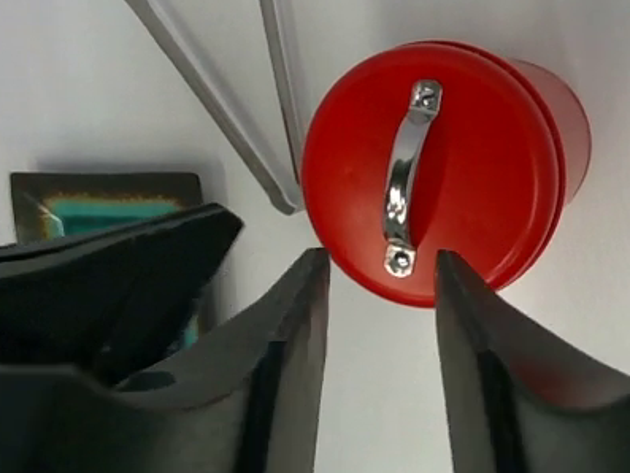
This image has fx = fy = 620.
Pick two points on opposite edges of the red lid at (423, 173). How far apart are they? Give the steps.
True size: about 10.6 cm
Opposite edges: (306, 206), (552, 138)
Size in pixels = sqrt((552 - 306)^2 + (206 - 138)^2) = 255 px
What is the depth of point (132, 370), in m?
0.223
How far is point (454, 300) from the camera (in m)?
0.108
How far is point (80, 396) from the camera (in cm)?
3.5
